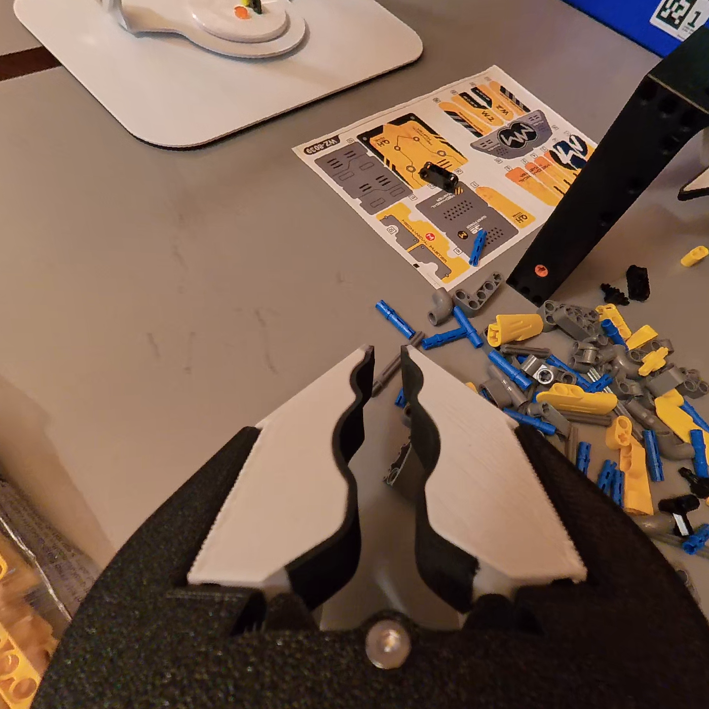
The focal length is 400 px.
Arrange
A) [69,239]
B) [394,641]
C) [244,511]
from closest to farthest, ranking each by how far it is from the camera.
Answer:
[394,641] → [244,511] → [69,239]

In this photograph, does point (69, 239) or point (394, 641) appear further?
point (69, 239)

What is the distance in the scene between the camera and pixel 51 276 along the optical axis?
0.196 m

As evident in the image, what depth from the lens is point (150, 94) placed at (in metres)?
0.257

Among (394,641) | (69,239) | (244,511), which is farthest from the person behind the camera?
(69,239)

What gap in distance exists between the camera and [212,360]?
182 millimetres

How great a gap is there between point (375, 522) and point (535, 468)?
91 mm

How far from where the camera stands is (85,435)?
6.37 inches

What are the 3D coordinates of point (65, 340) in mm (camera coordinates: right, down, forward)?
(-120, -4, 181)

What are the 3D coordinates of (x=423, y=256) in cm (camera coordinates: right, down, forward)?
(4.0, -5.3, 22.3)

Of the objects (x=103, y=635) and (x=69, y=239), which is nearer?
(x=103, y=635)

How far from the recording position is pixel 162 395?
0.172m

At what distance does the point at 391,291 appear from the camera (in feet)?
0.687

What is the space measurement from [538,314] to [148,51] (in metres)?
0.284

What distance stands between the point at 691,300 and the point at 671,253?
0.036 m

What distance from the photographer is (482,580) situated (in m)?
0.060

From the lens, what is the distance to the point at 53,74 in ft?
0.857

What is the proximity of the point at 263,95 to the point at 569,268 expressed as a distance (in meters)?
0.213

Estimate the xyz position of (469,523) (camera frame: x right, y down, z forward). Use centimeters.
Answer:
(2.1, 3.1, 6.8)

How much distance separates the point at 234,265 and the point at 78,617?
17.1cm

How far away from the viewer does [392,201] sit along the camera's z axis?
0.793 feet
